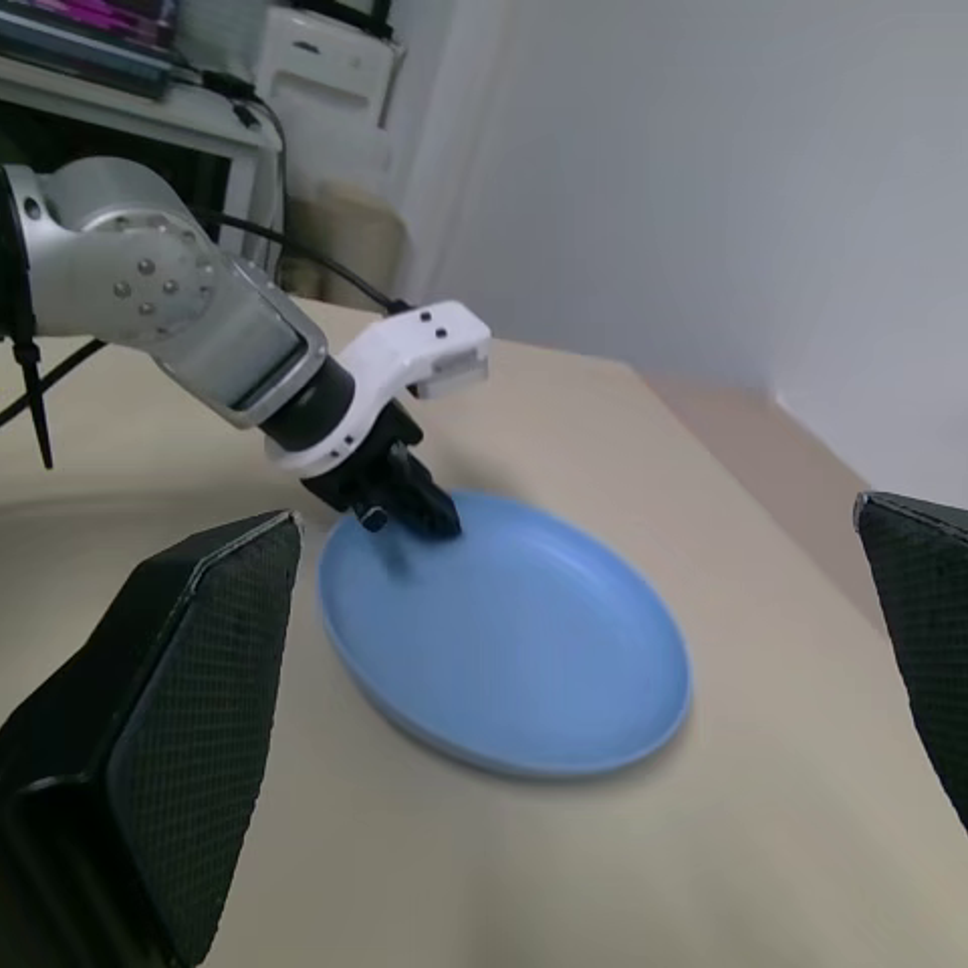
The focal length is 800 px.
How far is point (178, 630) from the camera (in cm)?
6.8
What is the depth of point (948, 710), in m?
0.081
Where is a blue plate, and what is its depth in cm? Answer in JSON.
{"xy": [456, 620], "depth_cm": 39.3}
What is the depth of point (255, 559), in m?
0.088
